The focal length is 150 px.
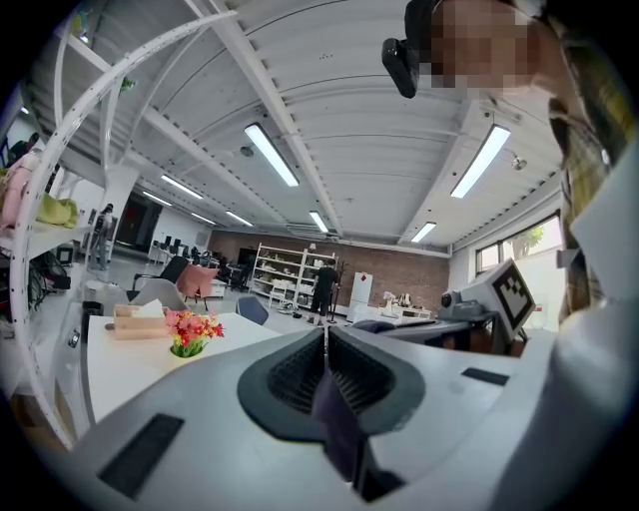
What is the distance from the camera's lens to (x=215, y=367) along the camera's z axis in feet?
0.18

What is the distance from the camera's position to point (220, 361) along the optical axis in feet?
0.19

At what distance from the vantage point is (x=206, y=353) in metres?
0.41

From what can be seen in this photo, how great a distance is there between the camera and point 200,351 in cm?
30.3

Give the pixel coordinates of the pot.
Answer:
[188, 348]

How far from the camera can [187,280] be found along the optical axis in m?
2.04
